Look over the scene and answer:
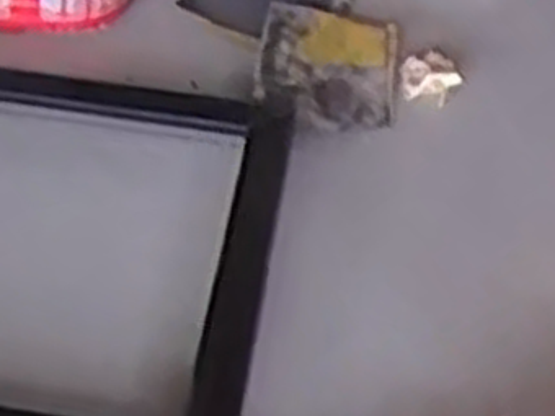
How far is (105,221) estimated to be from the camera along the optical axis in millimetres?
482

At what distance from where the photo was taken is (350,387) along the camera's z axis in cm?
42.0

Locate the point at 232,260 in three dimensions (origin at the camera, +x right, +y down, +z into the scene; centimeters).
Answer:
(-1.6, 1.9, 45.5)

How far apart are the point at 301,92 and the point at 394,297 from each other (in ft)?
0.39

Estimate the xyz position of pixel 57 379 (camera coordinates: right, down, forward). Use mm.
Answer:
(-73, 57, 420)

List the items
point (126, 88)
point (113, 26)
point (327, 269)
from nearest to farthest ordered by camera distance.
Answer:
point (327, 269)
point (126, 88)
point (113, 26)

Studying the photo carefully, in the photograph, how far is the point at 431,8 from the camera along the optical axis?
60.3 centimetres

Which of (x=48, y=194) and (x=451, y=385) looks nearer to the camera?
(x=451, y=385)

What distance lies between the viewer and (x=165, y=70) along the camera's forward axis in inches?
21.73

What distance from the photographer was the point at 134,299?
45.2 centimetres

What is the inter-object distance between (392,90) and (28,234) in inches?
6.75

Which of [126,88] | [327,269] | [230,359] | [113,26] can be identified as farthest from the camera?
[113,26]

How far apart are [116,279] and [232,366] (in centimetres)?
6.8

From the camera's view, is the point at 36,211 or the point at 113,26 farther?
the point at 113,26

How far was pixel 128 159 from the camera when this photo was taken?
1.675 feet

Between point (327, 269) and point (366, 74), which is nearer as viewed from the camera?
point (327, 269)

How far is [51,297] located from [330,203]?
0.370 ft

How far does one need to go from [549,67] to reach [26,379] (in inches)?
11.27

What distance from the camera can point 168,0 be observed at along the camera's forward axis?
0.60 meters

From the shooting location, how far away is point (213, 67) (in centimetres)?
55.4

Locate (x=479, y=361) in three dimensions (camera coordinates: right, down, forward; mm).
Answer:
(69, 52, 440)

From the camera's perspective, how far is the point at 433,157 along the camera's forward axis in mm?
525

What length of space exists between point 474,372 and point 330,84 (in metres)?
0.16
